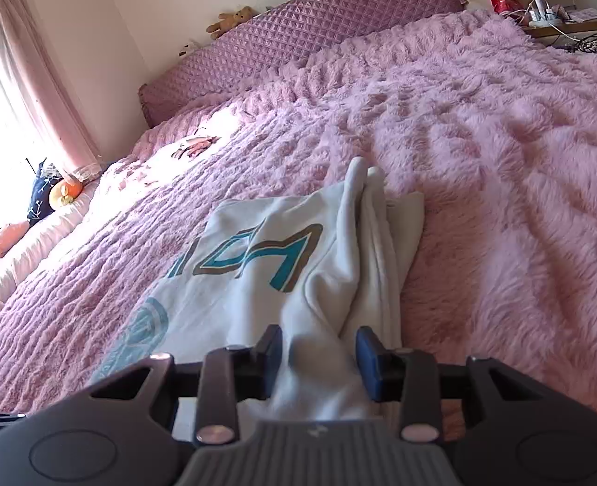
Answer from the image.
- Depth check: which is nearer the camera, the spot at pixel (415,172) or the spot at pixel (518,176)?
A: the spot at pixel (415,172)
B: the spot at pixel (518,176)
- B
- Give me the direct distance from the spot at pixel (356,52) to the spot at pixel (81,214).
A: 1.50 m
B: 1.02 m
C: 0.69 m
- A
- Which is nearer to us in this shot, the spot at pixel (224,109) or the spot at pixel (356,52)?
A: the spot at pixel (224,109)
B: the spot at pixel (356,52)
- B
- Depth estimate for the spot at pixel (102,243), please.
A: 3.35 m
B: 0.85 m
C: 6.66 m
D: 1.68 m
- B
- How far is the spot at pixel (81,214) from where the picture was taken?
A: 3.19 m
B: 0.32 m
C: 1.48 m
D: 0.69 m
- C
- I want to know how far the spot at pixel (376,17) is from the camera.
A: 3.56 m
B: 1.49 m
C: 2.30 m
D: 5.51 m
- B
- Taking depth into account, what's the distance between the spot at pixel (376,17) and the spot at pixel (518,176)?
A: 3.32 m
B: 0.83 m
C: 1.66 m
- C
